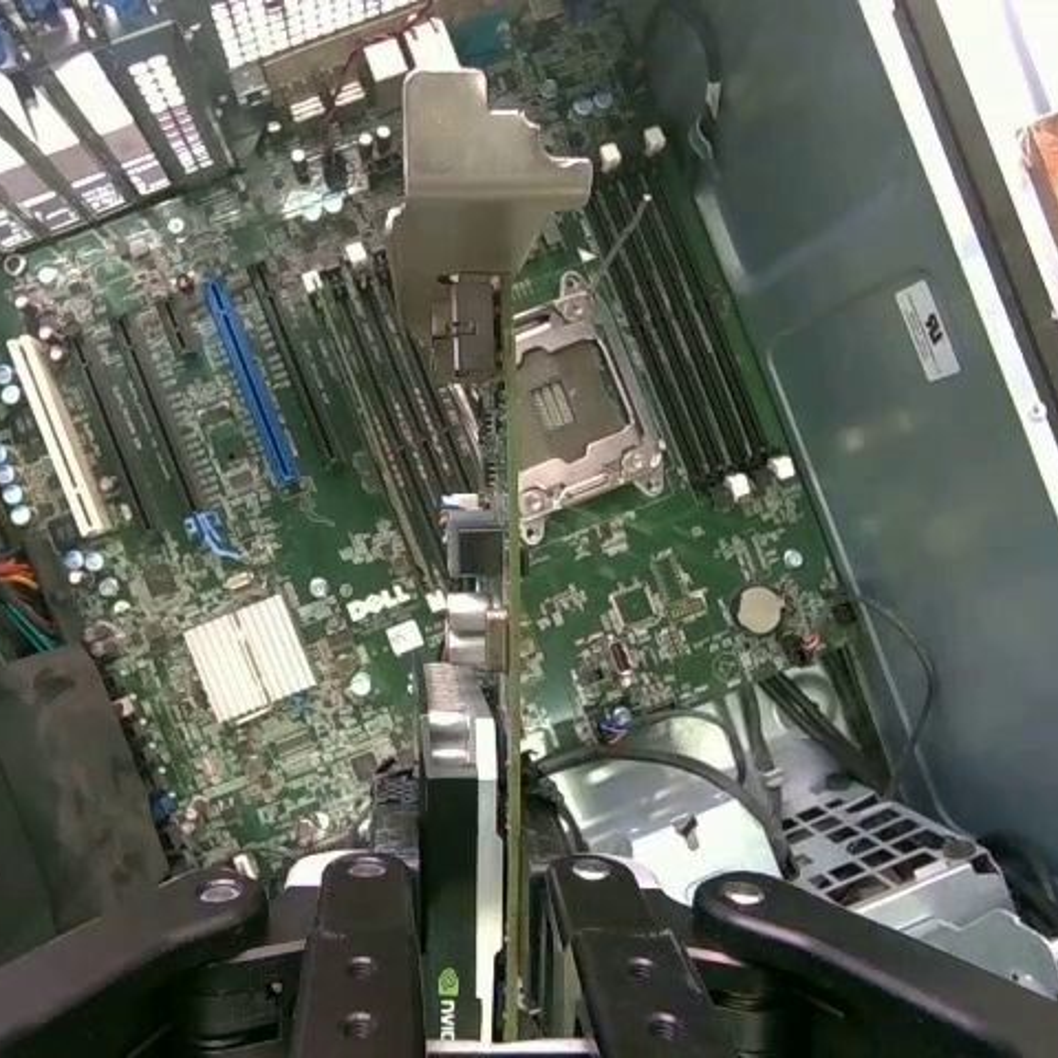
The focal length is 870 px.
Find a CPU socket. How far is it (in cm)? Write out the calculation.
Position in the image: (587, 419)
Edge pixels: (579, 275), (592, 498)
Size in the image = sqrt((592 - 579)^2 + (498 - 275)^2) = 223 px
Actual size ≈ 9.6 cm
Distance from the camera = focal length * actual size / size in the image = 870 * 9.6 / 223 = 37.5 cm
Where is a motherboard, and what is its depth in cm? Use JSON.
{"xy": [225, 430], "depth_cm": 36.8}
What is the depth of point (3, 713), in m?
0.26
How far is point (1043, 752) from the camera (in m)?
0.28
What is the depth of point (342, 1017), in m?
0.08
